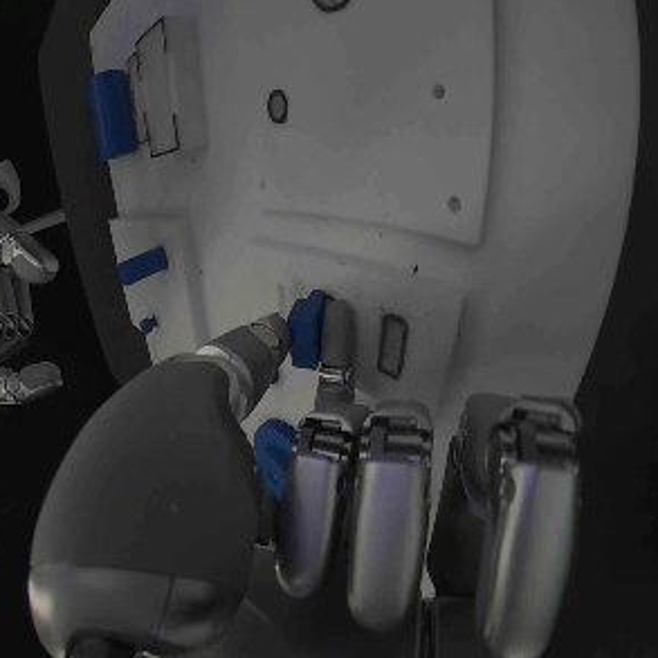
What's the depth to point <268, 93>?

129mm

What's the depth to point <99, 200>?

305mm

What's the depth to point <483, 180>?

94mm

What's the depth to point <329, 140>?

121mm

